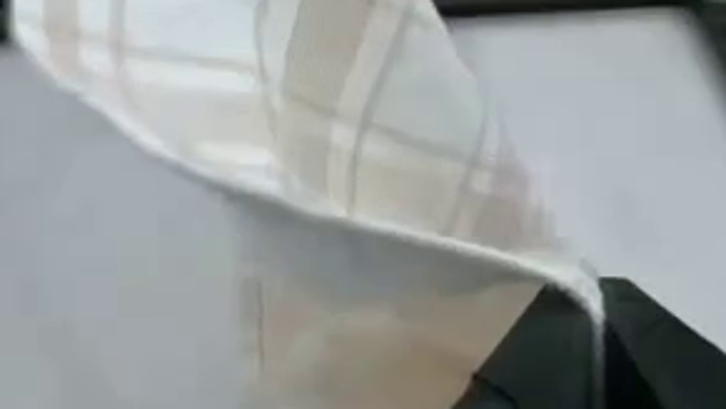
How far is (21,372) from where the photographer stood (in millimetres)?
550

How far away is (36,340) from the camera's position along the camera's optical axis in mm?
564

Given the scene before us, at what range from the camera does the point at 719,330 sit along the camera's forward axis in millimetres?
521

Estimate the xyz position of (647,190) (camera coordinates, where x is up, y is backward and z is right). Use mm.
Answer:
(10, -603, 221)

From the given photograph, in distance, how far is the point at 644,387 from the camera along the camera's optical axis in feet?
0.253

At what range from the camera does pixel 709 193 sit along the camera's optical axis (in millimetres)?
596

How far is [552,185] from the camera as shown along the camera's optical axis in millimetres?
612

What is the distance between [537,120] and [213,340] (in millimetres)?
303

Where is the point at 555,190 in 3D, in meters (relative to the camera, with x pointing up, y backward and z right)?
(0.010, -0.610, 0.148)

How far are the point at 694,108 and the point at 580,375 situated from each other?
25.33 inches

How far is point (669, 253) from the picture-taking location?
564 mm

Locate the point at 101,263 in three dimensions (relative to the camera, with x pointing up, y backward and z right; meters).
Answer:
(-0.039, -0.599, -0.174)

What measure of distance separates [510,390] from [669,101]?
0.651 meters

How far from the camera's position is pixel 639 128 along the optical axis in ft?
2.114

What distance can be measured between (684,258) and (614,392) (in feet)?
1.687

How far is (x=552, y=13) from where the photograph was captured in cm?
74.6

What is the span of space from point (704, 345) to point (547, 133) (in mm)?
586
